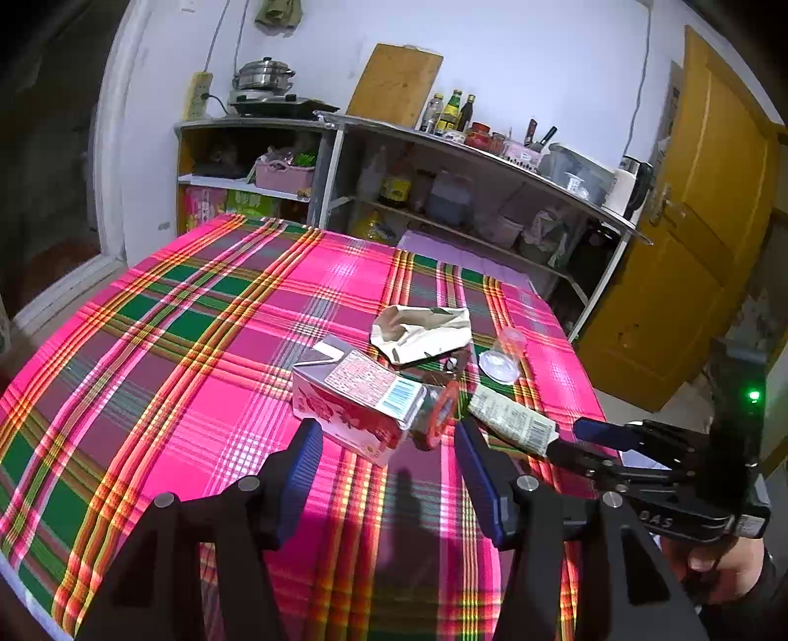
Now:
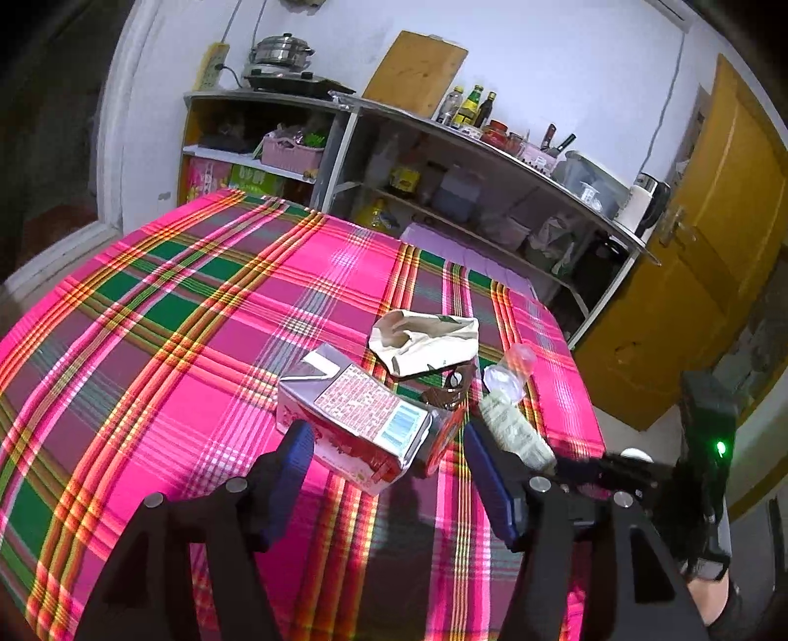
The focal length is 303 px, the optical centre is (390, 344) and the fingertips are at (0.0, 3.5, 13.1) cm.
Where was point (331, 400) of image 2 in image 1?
[338, 378]
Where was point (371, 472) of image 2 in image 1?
[377, 442]
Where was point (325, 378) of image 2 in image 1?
[332, 361]
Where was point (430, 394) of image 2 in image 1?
[428, 378]
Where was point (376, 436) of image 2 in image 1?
[377, 404]
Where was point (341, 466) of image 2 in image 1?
[352, 441]
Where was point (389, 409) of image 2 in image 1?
[388, 383]
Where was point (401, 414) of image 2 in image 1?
[399, 387]
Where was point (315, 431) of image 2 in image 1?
[327, 408]
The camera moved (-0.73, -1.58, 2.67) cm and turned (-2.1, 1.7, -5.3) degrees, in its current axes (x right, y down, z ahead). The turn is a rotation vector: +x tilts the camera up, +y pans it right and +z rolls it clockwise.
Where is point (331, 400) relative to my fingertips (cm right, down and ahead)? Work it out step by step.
Match in image 1: (338, 378)
Lens distortion: small
Corrected for the turn = (338, 378) rotated by (2.1, -1.7, 5.3) degrees = (326, 362)
Shift in y = 362 - 400 = -38 px
Pixels from centre = 362 - 344 = 18 px
Depth = (focal length * move down - pixels from centre * move ahead) / shift = (303 * (-1.58) - 18 * 2.67) / (-38) = (-478.74 - 48.06) / (-38) = -526.8 / (-38) = 13.9 cm
Right of the camera = (x - centre x) * depth / focal length = (331 - 390) * 13.9 / 303 = -2.7 cm
Down from the camera = (y - centre y) * depth / focal length = (400 - 344) * 13.9 / 303 = 2.6 cm
From the fingertips = (right, down, depth) - fingertips = (-2.7, 2.6, 13.9) - (0.0, 3.5, 13.1) = (-2.7, -0.9, 0.8) cm
Between the fingers? maybe
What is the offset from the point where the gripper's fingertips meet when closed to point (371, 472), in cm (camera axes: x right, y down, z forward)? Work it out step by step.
Match in image 1: (377, 442)
Lens distortion: too large to triangulate
Depth by eye ~ 14.2 cm
Right of the camera ~ -1.0 cm
Down from the camera ~ 6.4 cm
From the fingertips = (right, down, depth) - fingertips = (-1.0, 6.4, 14.2) - (0.0, 3.5, 13.1) = (-1.0, 2.9, 1.1) cm
Between the fingers? no
